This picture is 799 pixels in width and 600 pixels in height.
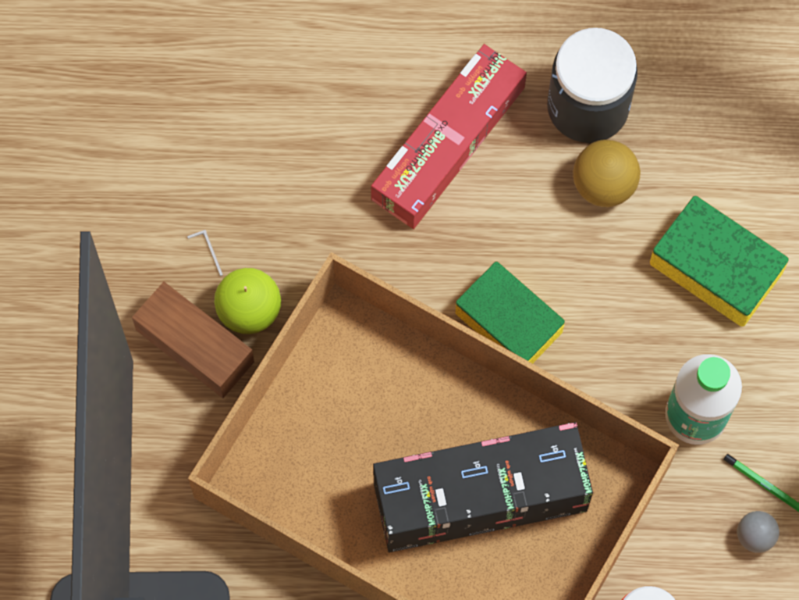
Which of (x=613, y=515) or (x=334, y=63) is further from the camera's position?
(x=334, y=63)

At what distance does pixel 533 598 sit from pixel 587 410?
185 mm

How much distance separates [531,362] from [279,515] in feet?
0.941

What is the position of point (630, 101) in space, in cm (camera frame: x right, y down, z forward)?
(22.8, -19.6, 242.3)

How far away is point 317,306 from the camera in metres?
2.401

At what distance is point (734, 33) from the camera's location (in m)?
2.514

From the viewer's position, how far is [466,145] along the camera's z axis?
243.0cm

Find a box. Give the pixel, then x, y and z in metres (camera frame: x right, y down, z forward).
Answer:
(482, 487), at (0.077, 0.174, 2.279)

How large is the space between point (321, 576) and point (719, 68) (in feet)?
2.176

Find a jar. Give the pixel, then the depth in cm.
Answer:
(591, 85), 237.9 cm

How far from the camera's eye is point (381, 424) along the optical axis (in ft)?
7.795

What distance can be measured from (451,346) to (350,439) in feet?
0.442

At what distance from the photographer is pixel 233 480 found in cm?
235.7

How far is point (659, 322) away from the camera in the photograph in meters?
2.414

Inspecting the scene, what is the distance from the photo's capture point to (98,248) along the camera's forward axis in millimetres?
2437

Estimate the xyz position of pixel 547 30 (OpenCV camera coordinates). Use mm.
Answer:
(152, -276, 2515)

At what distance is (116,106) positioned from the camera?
8.156ft
